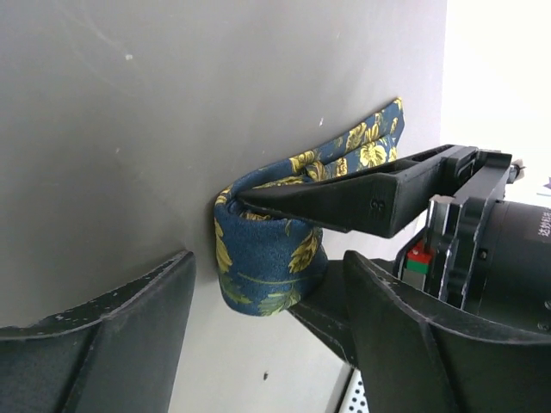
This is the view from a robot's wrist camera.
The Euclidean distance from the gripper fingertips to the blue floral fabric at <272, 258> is 0.9 centimeters.
